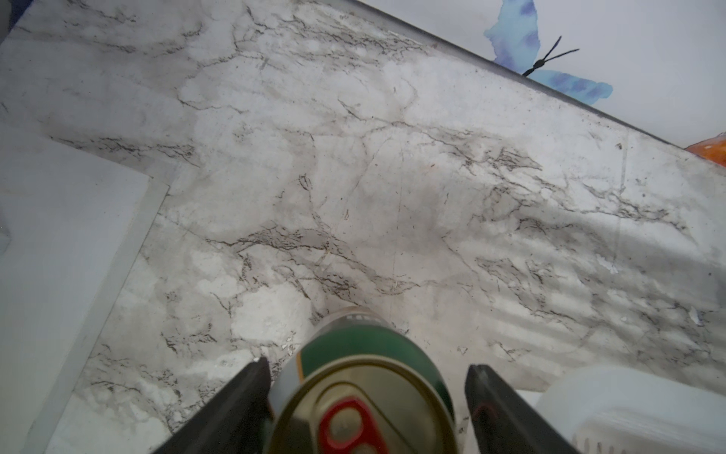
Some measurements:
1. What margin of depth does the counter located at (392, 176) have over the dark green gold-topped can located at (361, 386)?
13.5 centimeters
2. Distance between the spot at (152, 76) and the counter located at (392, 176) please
20.4 centimeters
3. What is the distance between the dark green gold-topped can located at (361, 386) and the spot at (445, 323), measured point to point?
13.4 centimeters
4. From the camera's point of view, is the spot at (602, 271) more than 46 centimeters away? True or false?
false
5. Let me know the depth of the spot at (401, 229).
19.9 centimeters
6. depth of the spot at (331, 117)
21.0 centimeters
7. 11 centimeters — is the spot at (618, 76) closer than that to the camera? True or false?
false
